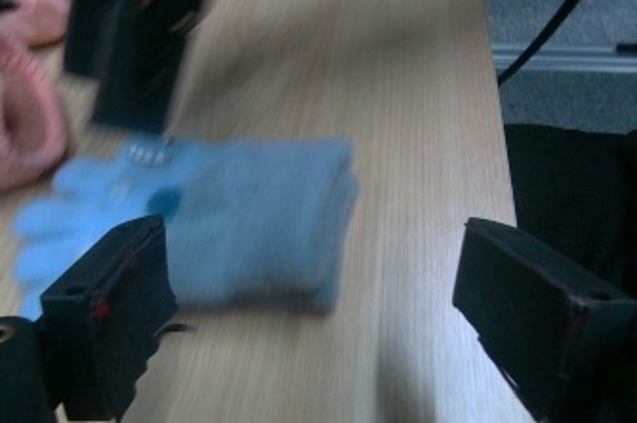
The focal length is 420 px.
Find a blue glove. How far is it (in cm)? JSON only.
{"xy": [252, 223], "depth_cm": 14.8}
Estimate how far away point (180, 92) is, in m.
0.223
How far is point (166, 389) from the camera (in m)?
0.140
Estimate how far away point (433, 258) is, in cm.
15.1
